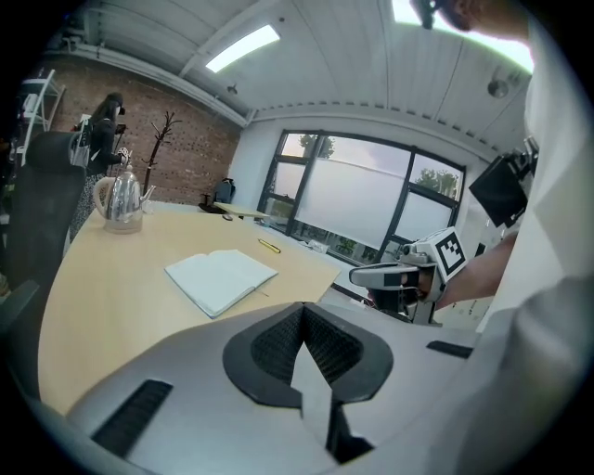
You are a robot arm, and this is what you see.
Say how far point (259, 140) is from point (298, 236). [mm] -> About 2434 mm.
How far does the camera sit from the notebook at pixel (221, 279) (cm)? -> Approximately 34.0 cm.
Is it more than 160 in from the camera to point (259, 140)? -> No.
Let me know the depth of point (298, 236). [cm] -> The depth is 275.2 cm.
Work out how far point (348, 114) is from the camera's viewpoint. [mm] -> I'd estimate 1863 mm.
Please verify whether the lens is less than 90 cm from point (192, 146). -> No.
